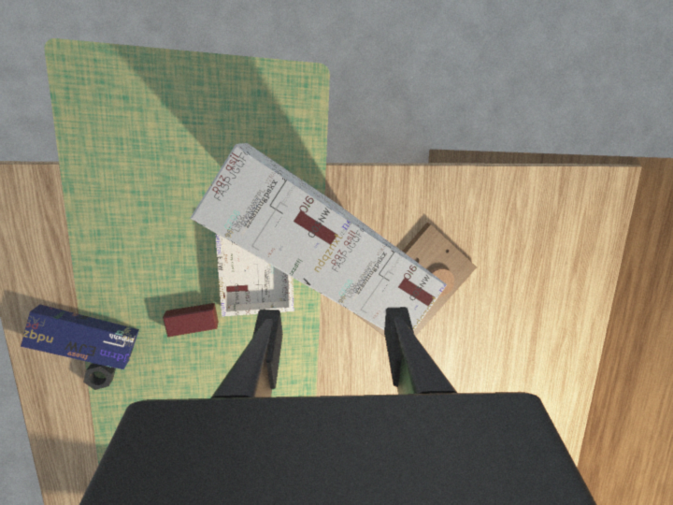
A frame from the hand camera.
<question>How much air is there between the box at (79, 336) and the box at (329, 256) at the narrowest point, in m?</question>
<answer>approx. 0.196 m</answer>
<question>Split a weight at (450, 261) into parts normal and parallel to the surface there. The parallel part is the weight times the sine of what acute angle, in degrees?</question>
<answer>approx. 0°</answer>
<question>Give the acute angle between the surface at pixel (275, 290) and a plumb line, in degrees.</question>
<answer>approx. 90°</answer>
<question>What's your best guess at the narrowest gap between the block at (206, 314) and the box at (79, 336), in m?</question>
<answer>approx. 0.032 m</answer>
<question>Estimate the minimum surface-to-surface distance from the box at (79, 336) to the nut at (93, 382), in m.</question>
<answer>approx. 0.006 m</answer>
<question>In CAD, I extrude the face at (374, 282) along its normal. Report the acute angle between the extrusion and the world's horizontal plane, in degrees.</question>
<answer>approx. 90°</answer>
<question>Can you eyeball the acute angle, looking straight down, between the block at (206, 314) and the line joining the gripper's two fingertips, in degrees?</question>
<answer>approx. 5°</answer>
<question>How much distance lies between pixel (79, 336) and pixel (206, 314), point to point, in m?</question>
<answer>approx. 0.125 m</answer>
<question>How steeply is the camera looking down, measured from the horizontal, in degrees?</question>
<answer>approx. 71°</answer>
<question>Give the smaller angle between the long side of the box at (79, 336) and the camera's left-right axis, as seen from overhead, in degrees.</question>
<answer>approx. 23°</answer>
